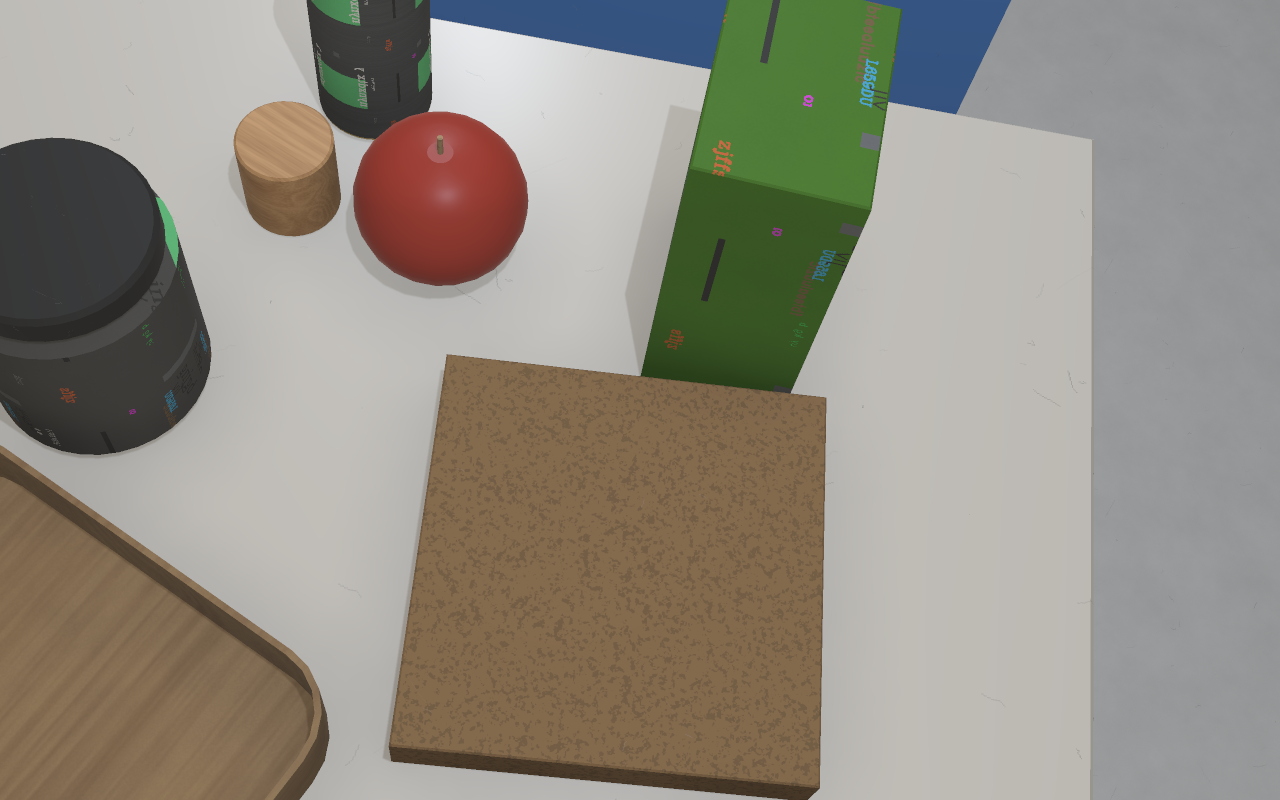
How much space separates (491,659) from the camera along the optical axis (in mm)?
573

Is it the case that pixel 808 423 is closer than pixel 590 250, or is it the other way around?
pixel 808 423

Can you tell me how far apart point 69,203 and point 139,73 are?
0.603ft

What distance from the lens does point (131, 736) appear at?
569mm

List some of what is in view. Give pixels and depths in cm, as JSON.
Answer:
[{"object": "box", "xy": [618, 583], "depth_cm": 59.2}]

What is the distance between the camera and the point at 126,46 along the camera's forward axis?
2.341 ft

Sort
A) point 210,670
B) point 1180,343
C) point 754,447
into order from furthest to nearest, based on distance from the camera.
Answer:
point 1180,343 → point 754,447 → point 210,670

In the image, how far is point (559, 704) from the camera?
568mm

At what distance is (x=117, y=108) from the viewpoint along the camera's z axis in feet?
2.288

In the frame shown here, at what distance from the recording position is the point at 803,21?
55.5 centimetres

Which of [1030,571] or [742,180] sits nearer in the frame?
[742,180]

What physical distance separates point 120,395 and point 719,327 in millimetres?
238

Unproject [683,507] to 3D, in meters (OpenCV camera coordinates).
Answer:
(0.018, 0.044, 0.610)

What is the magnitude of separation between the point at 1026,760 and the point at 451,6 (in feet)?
2.419

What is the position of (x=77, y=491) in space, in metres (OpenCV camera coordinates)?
(-0.231, 0.038, 0.613)

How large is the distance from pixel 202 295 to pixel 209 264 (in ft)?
0.053

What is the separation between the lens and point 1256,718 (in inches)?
57.00

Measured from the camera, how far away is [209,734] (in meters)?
0.572
